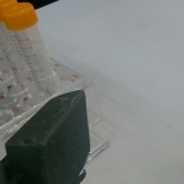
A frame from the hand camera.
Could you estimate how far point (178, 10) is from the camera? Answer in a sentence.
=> Measured from the camera, point (178, 10) is 0.439 meters away.
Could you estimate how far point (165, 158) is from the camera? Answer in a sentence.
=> Measured from the camera, point (165, 158) is 0.224 meters away.
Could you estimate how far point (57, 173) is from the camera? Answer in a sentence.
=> Measured from the camera, point (57, 173) is 0.080 meters away.
